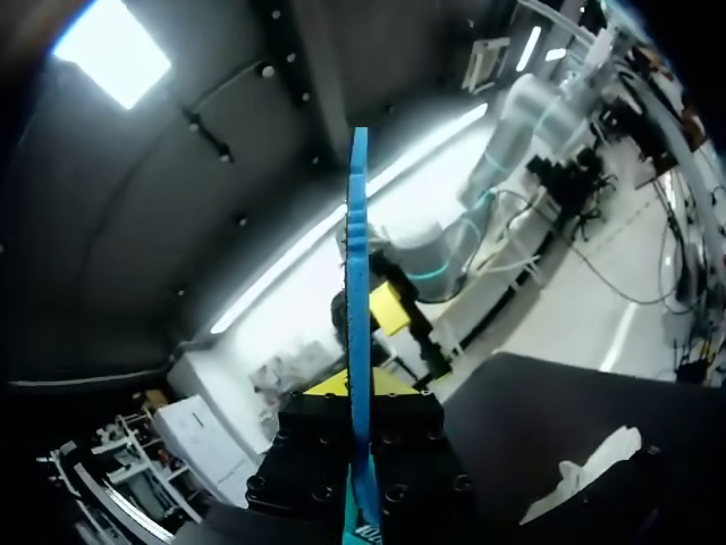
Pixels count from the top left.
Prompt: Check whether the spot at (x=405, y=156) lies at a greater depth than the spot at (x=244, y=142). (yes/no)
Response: yes

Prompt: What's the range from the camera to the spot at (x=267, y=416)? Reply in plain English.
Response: It's roughly 10 ft from the lens.

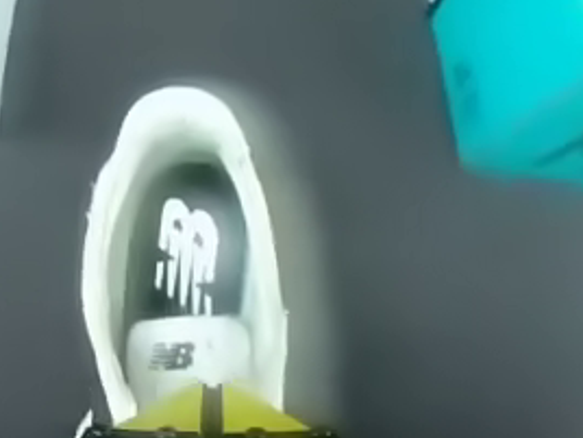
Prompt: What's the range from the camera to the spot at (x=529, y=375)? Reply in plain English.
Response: It's roughly 1 ft from the lens.

